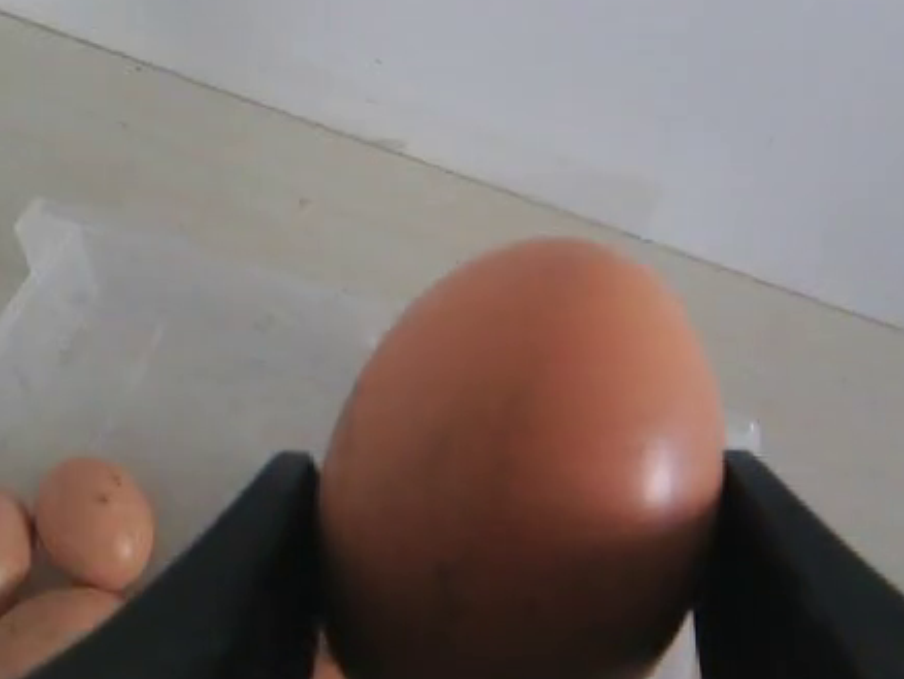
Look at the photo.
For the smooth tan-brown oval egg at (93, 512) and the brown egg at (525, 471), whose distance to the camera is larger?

The smooth tan-brown oval egg.

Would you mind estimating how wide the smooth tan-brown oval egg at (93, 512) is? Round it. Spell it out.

Five centimetres.

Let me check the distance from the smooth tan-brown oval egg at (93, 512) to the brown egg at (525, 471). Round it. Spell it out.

Thirty-eight centimetres.

